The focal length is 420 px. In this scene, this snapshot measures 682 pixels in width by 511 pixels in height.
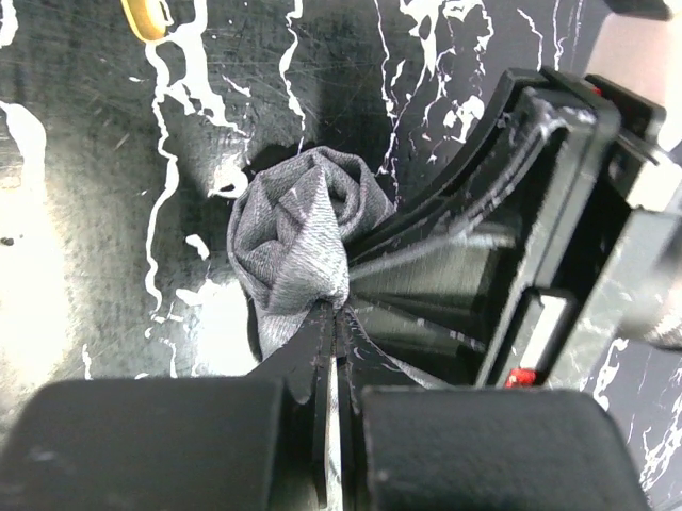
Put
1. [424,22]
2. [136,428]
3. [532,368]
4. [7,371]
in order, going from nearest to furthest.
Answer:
[136,428], [532,368], [7,371], [424,22]

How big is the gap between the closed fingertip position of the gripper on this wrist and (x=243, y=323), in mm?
56

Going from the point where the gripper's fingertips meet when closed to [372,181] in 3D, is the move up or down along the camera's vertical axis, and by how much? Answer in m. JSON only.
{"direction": "up", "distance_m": 0.050}

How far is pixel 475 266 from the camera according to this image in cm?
12.8

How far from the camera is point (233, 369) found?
0.190m

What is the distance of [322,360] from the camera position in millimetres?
92

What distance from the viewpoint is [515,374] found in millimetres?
130

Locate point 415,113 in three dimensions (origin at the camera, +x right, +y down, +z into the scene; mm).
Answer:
(33, -67, 190)

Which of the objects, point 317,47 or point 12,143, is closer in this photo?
point 12,143

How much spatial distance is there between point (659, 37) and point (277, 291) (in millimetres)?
128

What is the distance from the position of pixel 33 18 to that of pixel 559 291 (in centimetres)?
17.6

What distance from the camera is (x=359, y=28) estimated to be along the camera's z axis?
16.8cm

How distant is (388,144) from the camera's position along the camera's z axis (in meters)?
0.189

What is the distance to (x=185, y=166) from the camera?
15.6cm

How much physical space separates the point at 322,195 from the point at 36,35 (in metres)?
0.101

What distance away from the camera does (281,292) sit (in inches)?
5.45

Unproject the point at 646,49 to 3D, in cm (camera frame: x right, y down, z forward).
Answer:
(8.1, -5.6, 11.0)

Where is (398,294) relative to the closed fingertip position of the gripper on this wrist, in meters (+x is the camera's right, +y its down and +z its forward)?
(0.021, -0.007, -0.008)

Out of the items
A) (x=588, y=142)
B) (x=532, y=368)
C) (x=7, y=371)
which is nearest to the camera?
(x=588, y=142)

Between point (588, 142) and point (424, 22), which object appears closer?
point (588, 142)

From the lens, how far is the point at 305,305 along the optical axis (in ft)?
0.465

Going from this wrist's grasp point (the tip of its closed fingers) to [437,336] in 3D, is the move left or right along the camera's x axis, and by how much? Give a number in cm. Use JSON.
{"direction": "right", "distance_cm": 3.5}

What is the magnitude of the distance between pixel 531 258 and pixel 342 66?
0.364ft

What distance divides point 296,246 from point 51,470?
0.350 feet

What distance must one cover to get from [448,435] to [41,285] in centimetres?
16.4

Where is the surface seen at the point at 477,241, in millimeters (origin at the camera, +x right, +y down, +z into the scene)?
(38, -5, 117)

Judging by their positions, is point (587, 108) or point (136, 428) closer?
point (136, 428)
